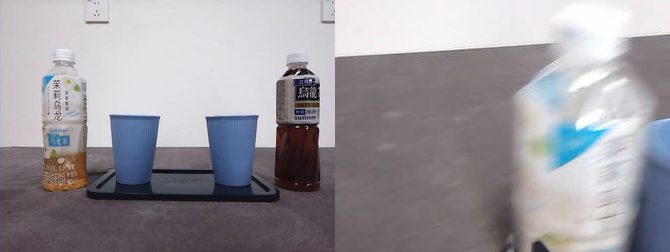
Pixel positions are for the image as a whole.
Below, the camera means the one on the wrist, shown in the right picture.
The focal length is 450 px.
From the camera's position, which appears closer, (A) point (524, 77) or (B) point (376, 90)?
(B) point (376, 90)

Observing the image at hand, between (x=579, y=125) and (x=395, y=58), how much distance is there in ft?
1.805

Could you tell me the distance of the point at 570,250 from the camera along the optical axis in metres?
0.246

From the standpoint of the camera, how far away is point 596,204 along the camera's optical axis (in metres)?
0.235

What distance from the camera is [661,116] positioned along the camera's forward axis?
1.915 ft

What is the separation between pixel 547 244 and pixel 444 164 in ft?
0.790

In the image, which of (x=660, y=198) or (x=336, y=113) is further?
(x=336, y=113)

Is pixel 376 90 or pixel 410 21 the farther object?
pixel 410 21

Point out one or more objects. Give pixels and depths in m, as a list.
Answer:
- pale bottle (583, 157): 0.221 m

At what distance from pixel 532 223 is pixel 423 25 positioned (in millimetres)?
534

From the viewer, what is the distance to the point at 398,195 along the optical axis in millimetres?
423

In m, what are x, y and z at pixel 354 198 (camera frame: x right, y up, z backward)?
(-0.134, -0.066, -0.418)

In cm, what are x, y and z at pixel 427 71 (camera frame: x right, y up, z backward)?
(-10.9, 7.9, -67.6)

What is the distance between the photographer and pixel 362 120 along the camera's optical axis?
21.47 inches

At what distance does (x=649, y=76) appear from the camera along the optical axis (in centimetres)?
69.4

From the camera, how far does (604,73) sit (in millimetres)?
228

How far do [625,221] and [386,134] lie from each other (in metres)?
0.334

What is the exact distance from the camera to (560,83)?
0.218m
